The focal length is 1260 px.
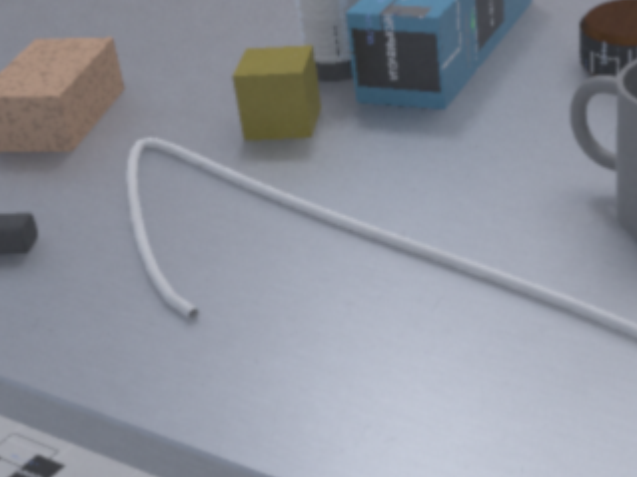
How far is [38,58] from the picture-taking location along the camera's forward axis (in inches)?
36.47

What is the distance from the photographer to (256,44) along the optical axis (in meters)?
1.02

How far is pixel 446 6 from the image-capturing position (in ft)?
2.79

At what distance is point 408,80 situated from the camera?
2.853 feet

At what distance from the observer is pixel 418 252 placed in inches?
27.74

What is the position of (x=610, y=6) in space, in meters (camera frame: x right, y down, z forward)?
(0.208, -0.165, 0.902)

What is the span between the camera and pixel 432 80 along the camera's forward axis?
861 millimetres

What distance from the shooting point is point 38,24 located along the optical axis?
111.7cm

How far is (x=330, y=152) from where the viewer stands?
2.737ft

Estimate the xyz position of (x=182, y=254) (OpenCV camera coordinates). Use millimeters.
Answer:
(-79, 10, 742)

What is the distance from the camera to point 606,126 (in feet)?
2.68

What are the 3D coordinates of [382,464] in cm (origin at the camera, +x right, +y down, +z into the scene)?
(2.8, 10.1, 55.7)

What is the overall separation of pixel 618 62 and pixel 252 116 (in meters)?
0.25
